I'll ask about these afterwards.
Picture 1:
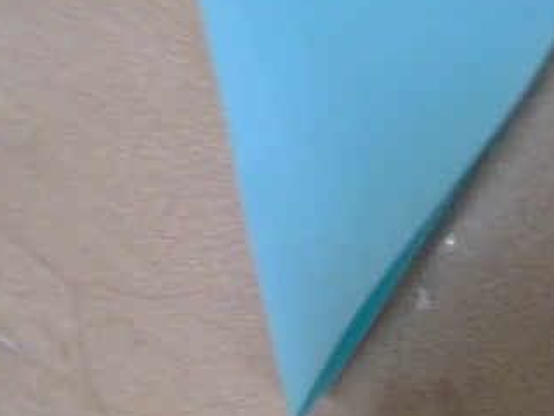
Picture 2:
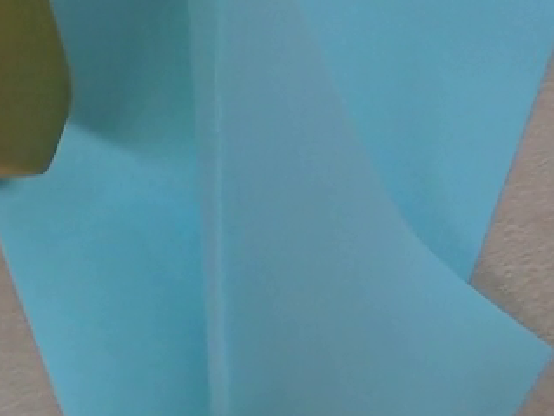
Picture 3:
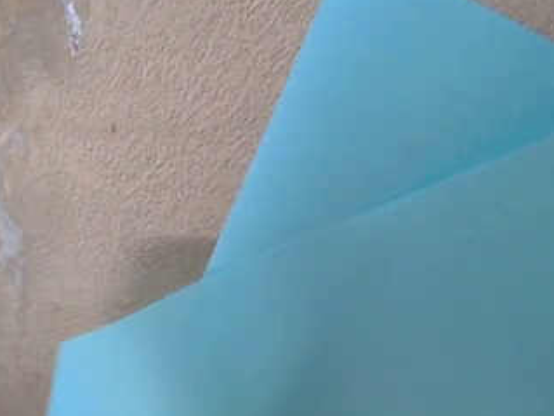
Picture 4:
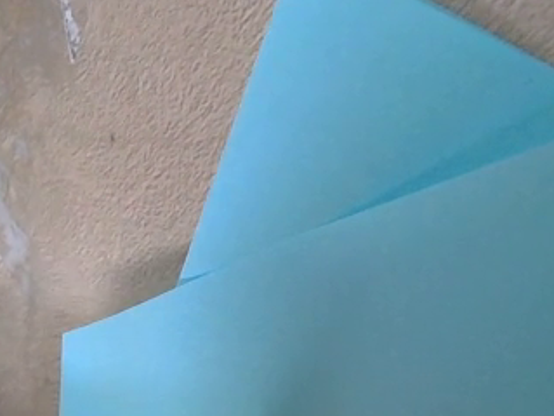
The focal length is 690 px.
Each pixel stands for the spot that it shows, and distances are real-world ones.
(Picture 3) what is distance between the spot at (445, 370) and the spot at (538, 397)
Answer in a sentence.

The direct distance between the spot at (445, 370) and the spot at (538, 397) works out to 1.0 centimeters.

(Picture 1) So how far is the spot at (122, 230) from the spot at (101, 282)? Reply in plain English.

Straight-line distance, the spot at (122, 230) to the spot at (101, 282): 1.4 centimeters.

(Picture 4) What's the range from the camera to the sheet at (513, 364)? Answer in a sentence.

The z-distance from the camera to the sheet at (513, 364) is 6.4 centimeters.

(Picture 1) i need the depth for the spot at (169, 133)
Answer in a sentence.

Seen from the camera, the spot at (169, 133) lies at a depth of 10.8 centimeters.

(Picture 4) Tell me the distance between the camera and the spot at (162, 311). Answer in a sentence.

The distance from the camera to the spot at (162, 311) is 9.5 centimeters.

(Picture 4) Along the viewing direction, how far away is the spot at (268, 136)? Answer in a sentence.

The distance between the lens and the spot at (268, 136) is 7.8 centimeters.

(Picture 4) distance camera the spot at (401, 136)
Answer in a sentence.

From where the picture was taken, the spot at (401, 136) is about 6.7 centimeters away.

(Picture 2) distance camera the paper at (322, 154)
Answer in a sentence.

In camera coordinates, the paper at (322, 154) has a depth of 11.6 centimeters.

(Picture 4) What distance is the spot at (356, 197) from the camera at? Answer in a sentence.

In camera coordinates, the spot at (356, 197) has a depth of 7.2 centimeters.

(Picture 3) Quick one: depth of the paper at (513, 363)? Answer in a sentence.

The distance between the camera and the paper at (513, 363) comes out to 6.7 centimeters.

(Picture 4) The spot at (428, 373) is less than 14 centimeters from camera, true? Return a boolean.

true

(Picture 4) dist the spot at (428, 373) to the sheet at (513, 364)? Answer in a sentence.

The estimated distance from the sheet at (513, 364) to the spot at (428, 373) is 0.9 centimeters.

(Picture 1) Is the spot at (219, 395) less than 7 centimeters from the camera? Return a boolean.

false

